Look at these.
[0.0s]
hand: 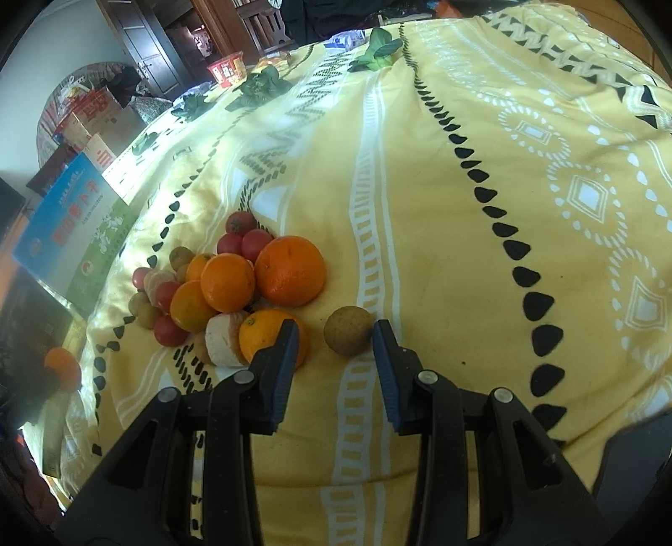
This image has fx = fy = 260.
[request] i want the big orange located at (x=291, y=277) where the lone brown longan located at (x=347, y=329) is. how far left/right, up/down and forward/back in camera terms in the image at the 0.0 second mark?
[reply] Right 2.9 centimeters; down 2.4 centimeters; back 1.9 centimeters
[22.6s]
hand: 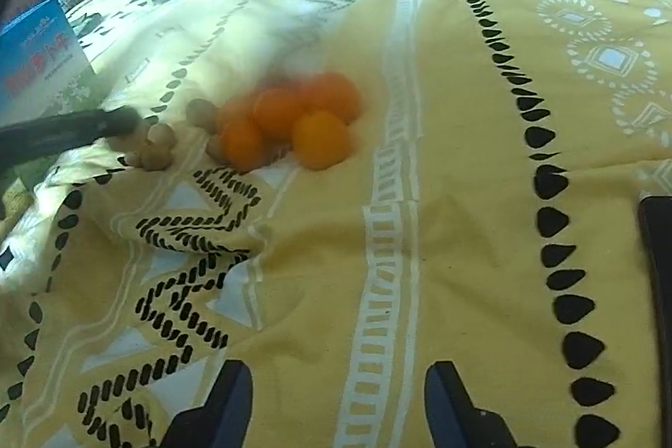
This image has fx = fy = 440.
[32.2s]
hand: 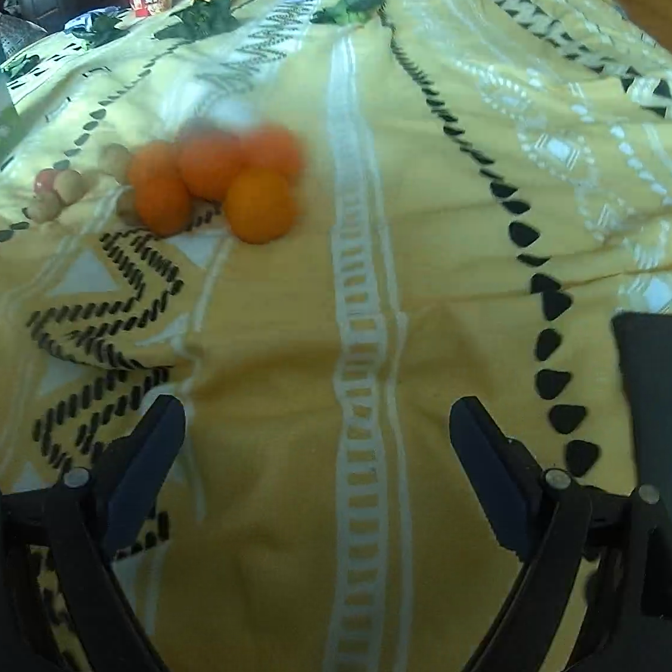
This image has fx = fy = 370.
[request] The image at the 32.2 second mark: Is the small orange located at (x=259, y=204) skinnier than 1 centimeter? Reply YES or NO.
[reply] NO
